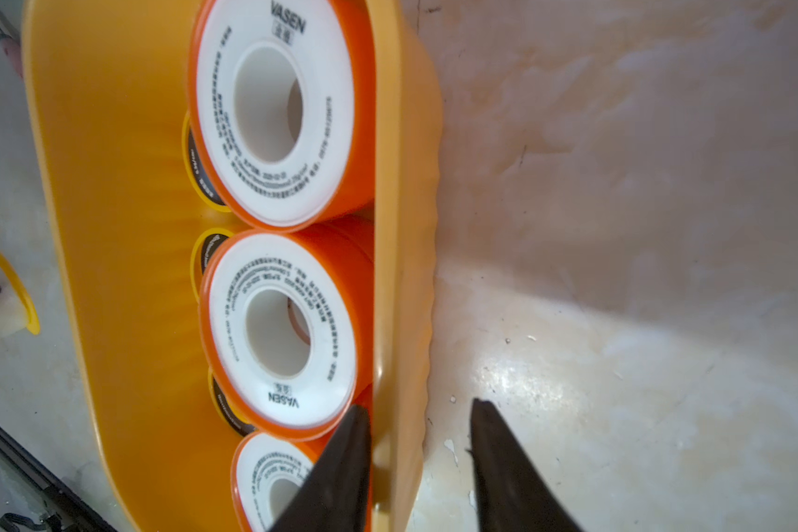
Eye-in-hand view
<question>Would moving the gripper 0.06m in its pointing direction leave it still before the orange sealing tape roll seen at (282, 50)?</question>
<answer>No</answer>
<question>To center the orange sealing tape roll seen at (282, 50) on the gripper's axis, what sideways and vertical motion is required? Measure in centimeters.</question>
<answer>4.3cm to the left and 9.4cm up</answer>
